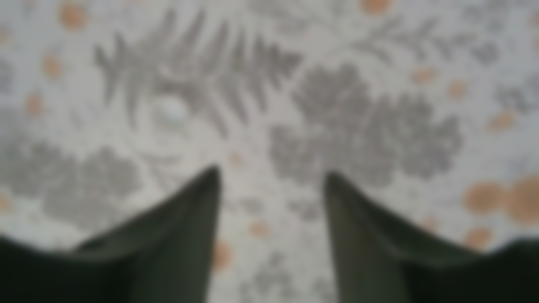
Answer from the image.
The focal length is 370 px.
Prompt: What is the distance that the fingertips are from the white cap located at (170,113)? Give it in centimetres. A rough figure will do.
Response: 16

